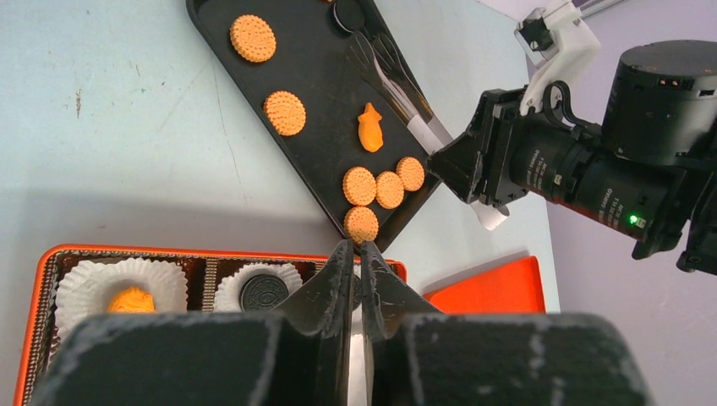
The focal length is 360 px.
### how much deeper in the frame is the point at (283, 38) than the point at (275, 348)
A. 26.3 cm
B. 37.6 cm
B

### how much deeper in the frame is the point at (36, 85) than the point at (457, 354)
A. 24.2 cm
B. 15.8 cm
A

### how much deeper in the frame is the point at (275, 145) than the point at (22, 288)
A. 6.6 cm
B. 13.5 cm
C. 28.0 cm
B

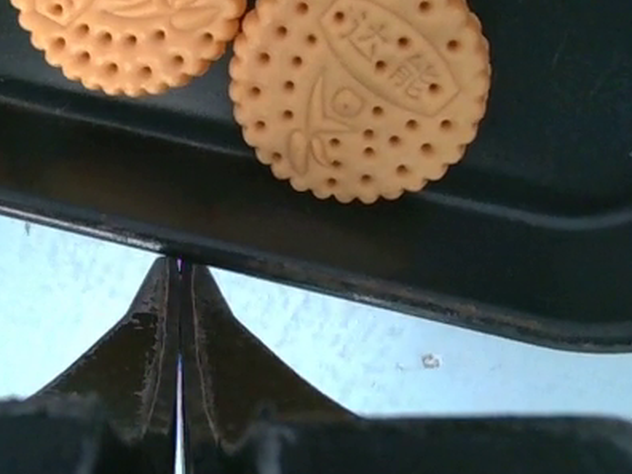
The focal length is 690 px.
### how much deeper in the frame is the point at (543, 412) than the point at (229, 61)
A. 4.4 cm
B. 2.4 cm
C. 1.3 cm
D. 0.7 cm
A

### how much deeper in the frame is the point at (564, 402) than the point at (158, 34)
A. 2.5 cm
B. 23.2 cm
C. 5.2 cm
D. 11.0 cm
C

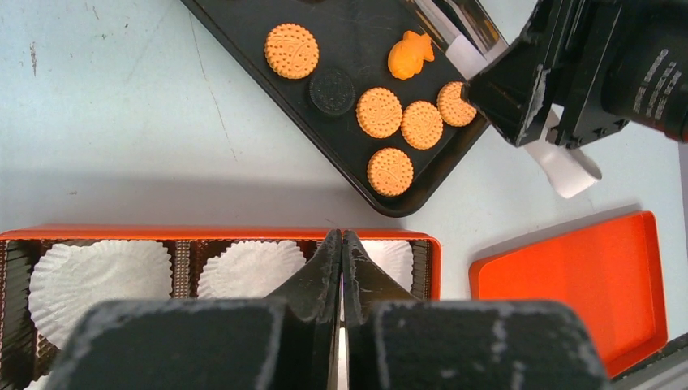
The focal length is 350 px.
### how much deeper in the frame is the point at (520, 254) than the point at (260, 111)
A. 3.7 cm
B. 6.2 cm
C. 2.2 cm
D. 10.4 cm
D

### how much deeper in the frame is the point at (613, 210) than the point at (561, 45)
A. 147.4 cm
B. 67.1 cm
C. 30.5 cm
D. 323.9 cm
C

